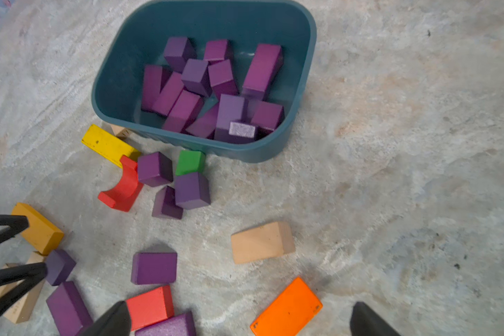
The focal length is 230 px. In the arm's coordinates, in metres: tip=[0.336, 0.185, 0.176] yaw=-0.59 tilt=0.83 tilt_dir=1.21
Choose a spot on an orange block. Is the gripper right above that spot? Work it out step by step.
Orange block: pixel (286, 316)
Where the gripper would land: (282, 288)
Offset right in the image ≈ 0.005 m
Offset up in the image ≈ -0.021 m
Image right, in the arm's axes = (cos(yaw), sin(yaw)) = (cos(-0.59), sin(-0.59)) = (0.831, -0.556)
Image up, in the arm's axes = (-sin(yaw), cos(yaw)) = (0.556, 0.831)
Move = offset right × image right + offset up × image up = 0.005 × (0.831, -0.556) + (-0.021) × (0.556, 0.831) = (-0.008, -0.020) m
New position = tip + move = (0.336, 0.185) + (-0.008, -0.020) = (0.328, 0.165) m
Length of the move = √((-0.008)² + (-0.020)²) = 0.022 m
Lined up (within 0.02 m)? 0.022 ≥ 0.02, so no
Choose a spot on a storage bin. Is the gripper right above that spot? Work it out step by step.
Storage bin: pixel (200, 8)
Where the gripper would land: (282, 288)
Offset right in the image ≈ -0.077 m
Offset up in the image ≈ 0.287 m
Image right, in the arm's axes = (cos(yaw), sin(yaw)) = (cos(-0.59), sin(-0.59)) = (0.831, -0.556)
Image up, in the arm's axes = (-sin(yaw), cos(yaw)) = (0.556, 0.831)
Move = offset right × image right + offset up × image up = -0.077 × (0.831, -0.556) + 0.287 × (0.556, 0.831) = (0.096, 0.281) m
New position = tip + move = (0.336, 0.185) + (0.096, 0.281) = (0.432, 0.466) m
Length of the move = √(0.096² + 0.281²) = 0.297 m
Lined up (within 0.02 m)? 0.297 ≥ 0.02, so no
